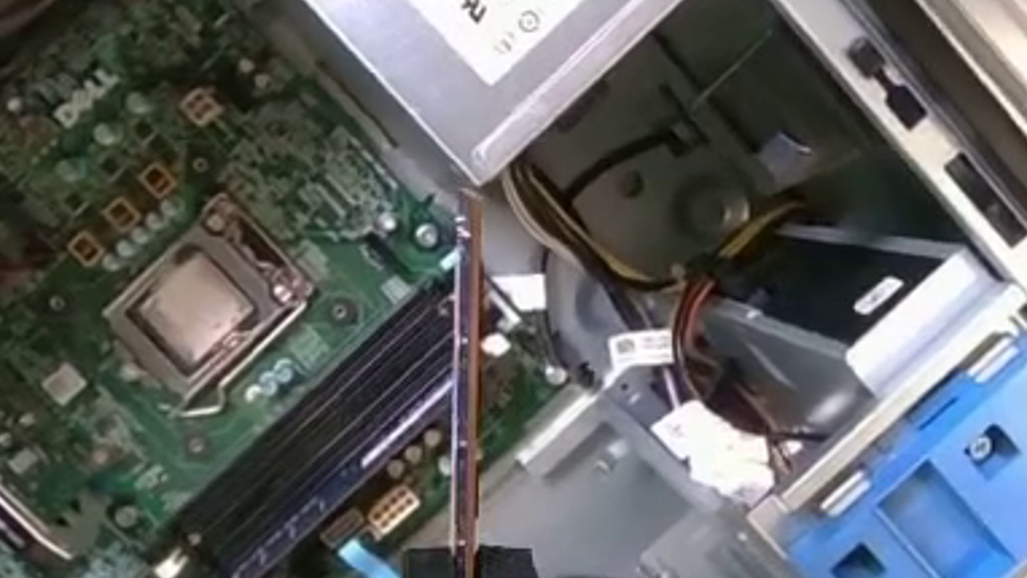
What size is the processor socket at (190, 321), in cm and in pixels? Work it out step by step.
Real span ≈ 6.9 cm
Edge pixels: (143, 369), (273, 240)
Apparent span = √((273 - 143)² + (369 - 240)²) = 183 px
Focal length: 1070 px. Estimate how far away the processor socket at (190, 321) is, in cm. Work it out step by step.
Depth = focal length × real span / apparent span = 1070 × 6.9 / 183 = 40.3 cm
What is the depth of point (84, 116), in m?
0.391
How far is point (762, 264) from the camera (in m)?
0.357
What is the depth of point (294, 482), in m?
0.403
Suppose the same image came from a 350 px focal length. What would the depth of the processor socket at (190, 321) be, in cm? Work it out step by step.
Depth = focal length × real span / apparent span = 350 × 6.9 / 183 = 13.2 cm
